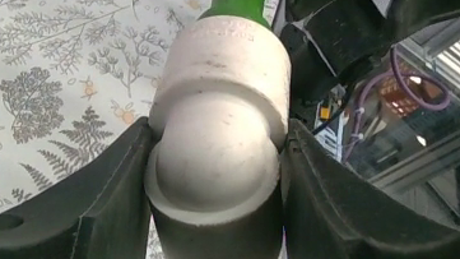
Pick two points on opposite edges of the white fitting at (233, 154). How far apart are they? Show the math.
Real size ≈ 3.0 cm
Edges: (153, 150), (278, 157)
Size in the image = sqrt((278 - 153)^2 + (157 - 150)^2) = 125 px
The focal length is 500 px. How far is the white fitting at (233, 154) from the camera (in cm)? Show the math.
Distance from the camera = focal length * real size / size in the image = 500 * 3.0 / 125 = 12.0 cm
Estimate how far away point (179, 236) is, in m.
0.113
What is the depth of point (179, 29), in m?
0.564
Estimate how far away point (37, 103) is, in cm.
41.8
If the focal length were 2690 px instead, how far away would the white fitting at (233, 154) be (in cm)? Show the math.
Distance from the camera = focal length * real size / size in the image = 2690 * 3.0 / 125 = 64.6 cm
